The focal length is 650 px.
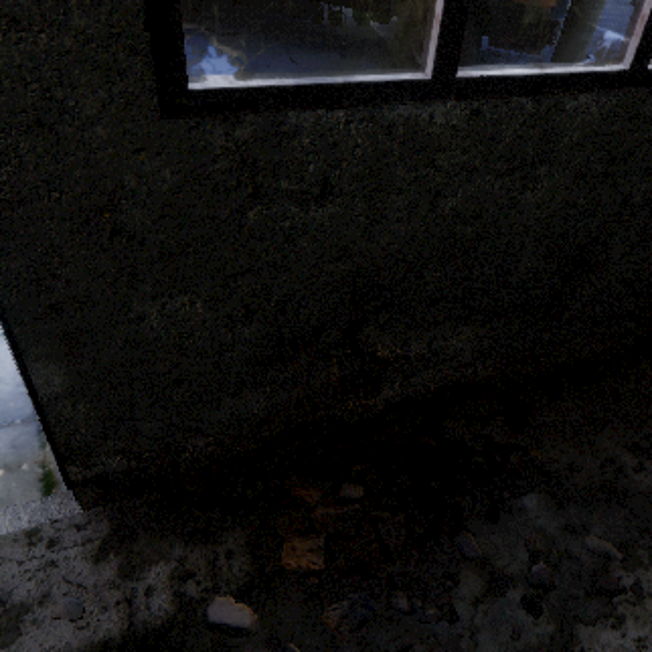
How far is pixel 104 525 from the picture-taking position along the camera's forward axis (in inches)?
171

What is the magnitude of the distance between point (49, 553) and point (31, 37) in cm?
301

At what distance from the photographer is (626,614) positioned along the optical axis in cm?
393

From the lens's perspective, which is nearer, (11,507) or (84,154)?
(84,154)

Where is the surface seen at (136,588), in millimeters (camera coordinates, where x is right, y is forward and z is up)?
(-1117, 4042, -1607)

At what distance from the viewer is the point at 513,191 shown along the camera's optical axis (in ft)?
12.7

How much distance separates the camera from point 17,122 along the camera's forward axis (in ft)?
9.03

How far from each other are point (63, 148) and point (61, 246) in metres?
0.47

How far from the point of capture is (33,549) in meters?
4.22

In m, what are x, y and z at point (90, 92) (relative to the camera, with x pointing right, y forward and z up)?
(-0.90, 2.76, 0.91)

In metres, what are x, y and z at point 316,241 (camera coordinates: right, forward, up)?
(-0.02, 3.62, 0.45)

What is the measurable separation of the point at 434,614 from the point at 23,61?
139 inches

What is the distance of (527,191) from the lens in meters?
3.91

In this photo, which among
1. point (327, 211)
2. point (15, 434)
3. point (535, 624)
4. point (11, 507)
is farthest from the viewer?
point (15, 434)

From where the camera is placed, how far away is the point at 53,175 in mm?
2930

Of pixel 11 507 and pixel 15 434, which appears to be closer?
pixel 11 507

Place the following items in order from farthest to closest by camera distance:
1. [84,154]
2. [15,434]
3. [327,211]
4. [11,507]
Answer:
[15,434] > [11,507] > [327,211] > [84,154]

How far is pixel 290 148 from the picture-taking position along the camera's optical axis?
10.5 ft

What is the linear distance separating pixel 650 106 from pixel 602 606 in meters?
3.20

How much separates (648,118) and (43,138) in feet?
10.9

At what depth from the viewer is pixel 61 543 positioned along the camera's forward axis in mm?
4254

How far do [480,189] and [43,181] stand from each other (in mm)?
2248
